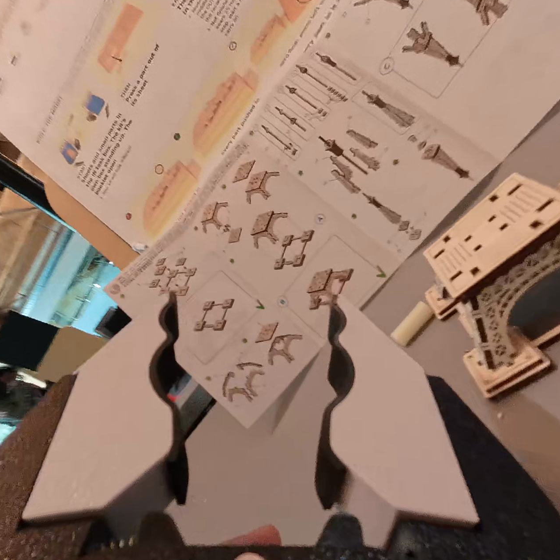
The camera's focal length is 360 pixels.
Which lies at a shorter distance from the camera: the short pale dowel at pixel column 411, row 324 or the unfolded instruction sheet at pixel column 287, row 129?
short pale dowel

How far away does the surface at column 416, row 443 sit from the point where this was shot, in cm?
7.3

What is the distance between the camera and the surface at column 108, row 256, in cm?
35.4

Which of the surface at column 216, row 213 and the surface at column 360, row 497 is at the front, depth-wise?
surface at column 360, row 497

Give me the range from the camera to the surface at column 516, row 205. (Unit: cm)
15.3

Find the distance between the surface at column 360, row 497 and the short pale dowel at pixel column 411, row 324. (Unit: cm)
15.4

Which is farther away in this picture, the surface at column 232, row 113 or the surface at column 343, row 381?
surface at column 232, row 113

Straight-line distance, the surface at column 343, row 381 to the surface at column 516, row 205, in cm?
10.7

